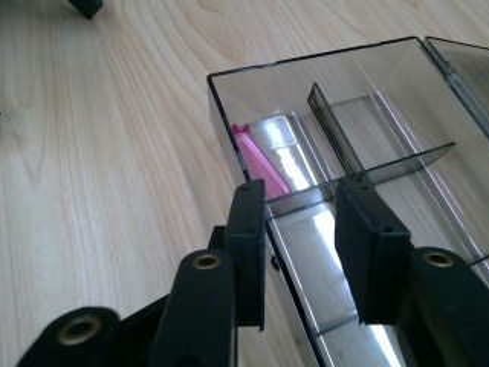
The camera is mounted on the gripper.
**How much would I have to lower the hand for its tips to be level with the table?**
about 6.6 cm

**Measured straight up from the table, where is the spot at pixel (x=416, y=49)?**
about 4.1 cm

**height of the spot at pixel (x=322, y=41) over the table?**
about 0.0 cm

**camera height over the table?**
about 16.7 cm

